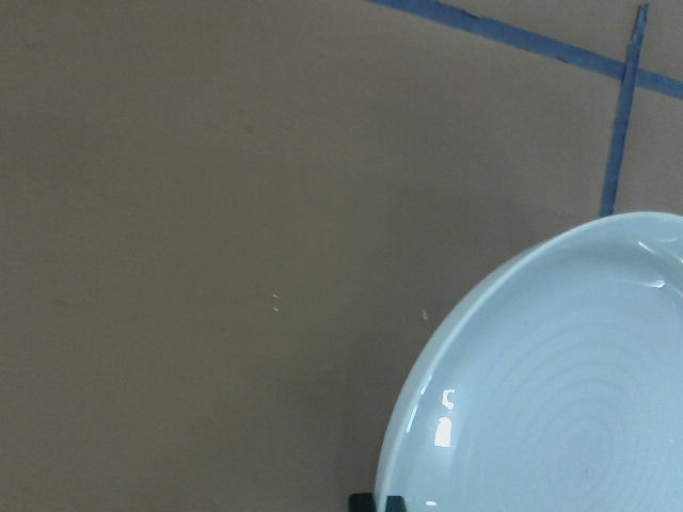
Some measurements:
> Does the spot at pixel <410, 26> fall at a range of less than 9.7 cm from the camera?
No.
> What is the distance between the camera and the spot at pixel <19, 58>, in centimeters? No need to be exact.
About 18 cm.
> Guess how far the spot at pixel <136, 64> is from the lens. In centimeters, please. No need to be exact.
About 20 cm.
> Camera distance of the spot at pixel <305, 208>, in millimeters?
About 222 mm.
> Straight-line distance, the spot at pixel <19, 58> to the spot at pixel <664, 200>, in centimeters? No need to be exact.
About 33 cm.
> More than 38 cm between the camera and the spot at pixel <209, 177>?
No.
